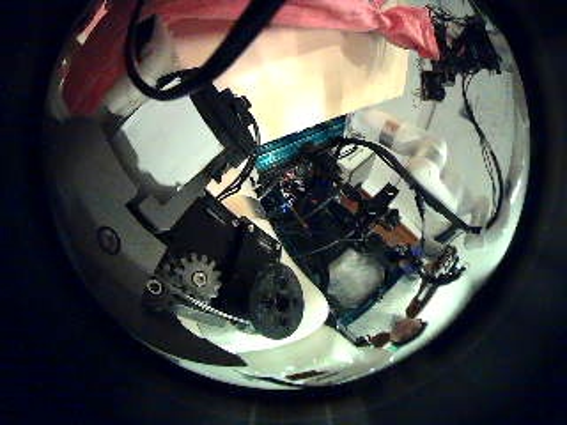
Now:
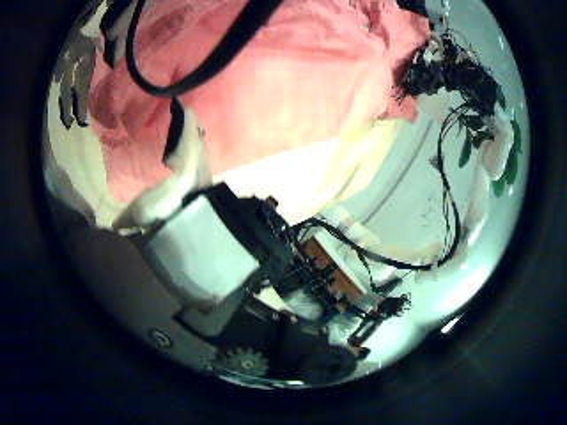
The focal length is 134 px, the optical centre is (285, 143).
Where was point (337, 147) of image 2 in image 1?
out of view
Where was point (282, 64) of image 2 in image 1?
out of view
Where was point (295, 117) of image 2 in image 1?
out of view
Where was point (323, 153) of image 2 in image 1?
out of view
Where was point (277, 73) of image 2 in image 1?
out of view
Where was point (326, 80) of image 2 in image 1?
out of view
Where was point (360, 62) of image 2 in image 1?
out of view
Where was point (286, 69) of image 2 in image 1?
out of view
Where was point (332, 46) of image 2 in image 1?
out of view
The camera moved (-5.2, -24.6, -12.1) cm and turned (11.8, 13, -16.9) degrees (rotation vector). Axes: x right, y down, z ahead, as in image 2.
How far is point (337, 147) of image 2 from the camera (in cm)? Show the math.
In image 1: out of view, so can't triangulate
Depth ≈ 30.2 cm
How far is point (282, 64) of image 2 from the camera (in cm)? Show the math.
In image 1: out of view, so can't triangulate
Depth ≈ 13.2 cm
